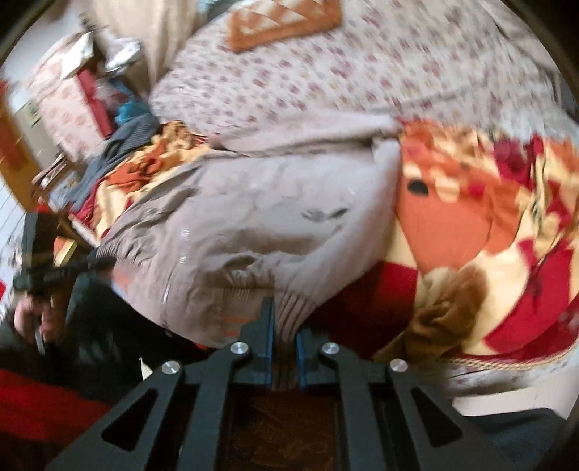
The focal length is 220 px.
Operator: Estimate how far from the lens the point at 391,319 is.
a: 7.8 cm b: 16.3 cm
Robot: b
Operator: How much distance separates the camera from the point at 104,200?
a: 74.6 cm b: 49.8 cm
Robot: b
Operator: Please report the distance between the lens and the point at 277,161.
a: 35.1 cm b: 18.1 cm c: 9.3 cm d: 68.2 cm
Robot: a
